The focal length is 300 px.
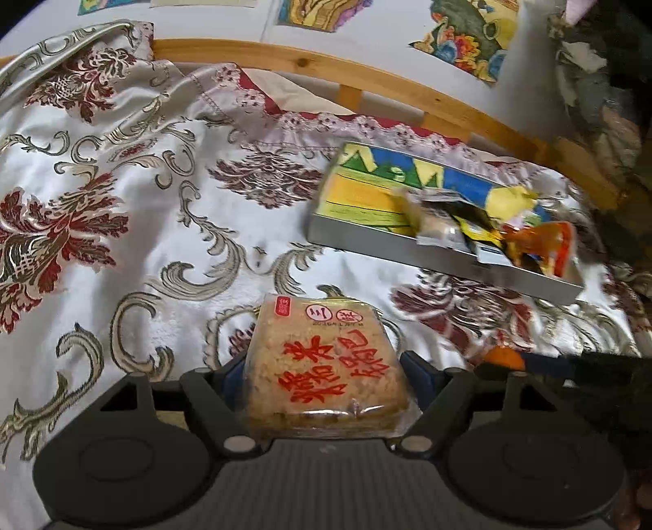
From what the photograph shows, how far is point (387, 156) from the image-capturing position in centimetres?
47.1

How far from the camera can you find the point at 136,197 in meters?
0.217

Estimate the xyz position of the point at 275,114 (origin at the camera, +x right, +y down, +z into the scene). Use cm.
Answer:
(-8.7, -27.5, 43.5)

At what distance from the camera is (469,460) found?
0.162 feet

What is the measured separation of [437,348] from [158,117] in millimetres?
455

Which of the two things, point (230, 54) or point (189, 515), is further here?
point (230, 54)

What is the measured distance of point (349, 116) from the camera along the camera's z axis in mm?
478

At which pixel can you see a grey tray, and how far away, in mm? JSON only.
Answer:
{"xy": [367, 238], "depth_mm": 298}

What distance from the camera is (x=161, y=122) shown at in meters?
0.346

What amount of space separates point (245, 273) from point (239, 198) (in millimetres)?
133

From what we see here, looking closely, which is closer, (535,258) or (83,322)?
(83,322)

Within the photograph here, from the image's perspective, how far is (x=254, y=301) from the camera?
8.57 inches

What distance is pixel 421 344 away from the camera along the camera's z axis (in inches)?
8.11

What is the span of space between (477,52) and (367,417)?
78.7 centimetres

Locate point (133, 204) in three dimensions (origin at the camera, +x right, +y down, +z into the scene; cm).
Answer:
(-16.4, -6.6, 20.9)

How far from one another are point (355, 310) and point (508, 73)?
30.79 inches

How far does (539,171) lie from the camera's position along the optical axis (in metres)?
0.483

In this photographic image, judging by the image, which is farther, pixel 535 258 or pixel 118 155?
pixel 535 258
